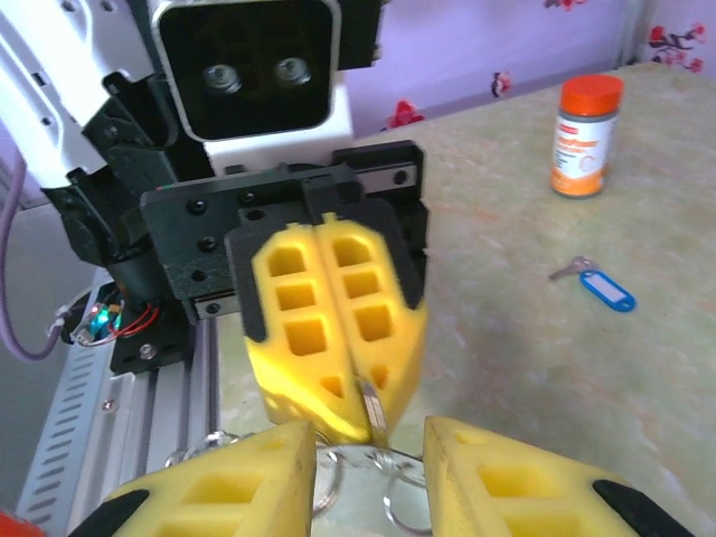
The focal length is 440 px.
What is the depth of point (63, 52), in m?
0.23
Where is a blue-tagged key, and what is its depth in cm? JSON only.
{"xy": [600, 289], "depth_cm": 34.9}
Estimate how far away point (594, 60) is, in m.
0.76
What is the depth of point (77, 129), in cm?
31.0
